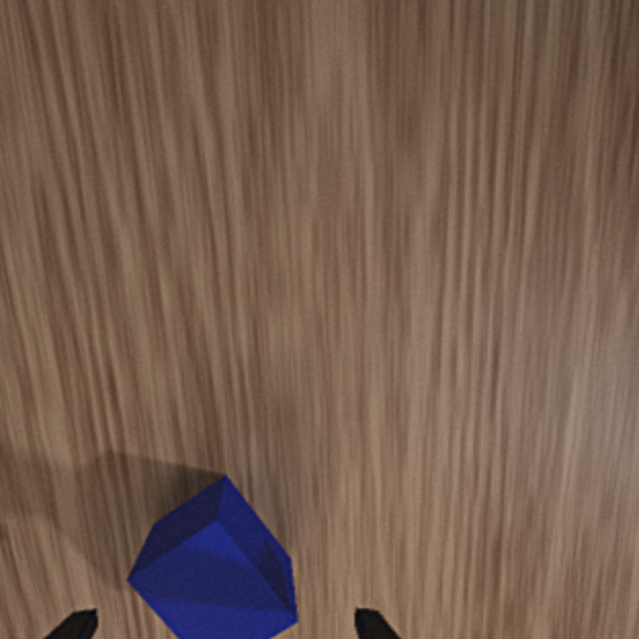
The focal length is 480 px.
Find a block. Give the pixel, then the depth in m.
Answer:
[216, 576], 0.100 m

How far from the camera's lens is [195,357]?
0.127 metres

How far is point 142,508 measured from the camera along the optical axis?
12.6 centimetres

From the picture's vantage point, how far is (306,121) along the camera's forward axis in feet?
0.424

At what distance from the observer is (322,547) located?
0.133m

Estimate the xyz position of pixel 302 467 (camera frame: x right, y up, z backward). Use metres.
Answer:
(-0.005, -0.044, -0.132)

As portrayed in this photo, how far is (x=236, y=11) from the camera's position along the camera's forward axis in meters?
0.127

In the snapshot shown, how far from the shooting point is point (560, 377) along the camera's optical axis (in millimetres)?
140

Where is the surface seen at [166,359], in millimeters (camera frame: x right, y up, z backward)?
(-41, -13, -126)

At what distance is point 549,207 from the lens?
0.137 m

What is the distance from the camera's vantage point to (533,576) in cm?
14.1
